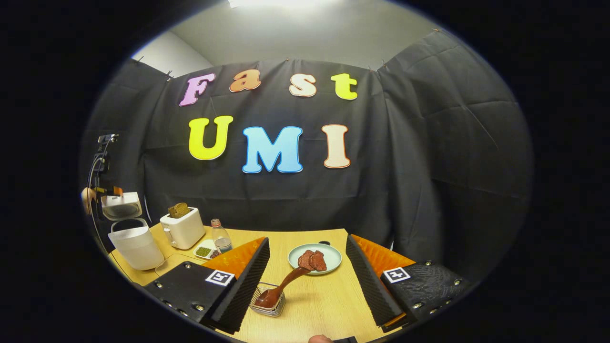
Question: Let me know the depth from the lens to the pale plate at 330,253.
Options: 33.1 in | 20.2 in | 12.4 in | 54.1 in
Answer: 20.2 in

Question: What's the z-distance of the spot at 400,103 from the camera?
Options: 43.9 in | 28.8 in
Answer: 28.8 in

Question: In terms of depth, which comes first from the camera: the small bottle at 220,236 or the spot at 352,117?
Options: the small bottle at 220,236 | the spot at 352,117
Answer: the small bottle at 220,236

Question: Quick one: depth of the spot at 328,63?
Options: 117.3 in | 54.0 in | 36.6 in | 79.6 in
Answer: 36.6 in

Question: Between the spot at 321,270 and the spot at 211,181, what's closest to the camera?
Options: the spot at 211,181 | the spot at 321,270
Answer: the spot at 321,270

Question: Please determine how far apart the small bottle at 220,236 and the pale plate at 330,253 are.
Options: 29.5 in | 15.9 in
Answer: 15.9 in

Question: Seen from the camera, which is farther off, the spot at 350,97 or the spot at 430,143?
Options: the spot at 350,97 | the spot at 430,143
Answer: the spot at 350,97

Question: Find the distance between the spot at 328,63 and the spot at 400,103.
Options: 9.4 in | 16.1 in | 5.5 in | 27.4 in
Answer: 27.4 in

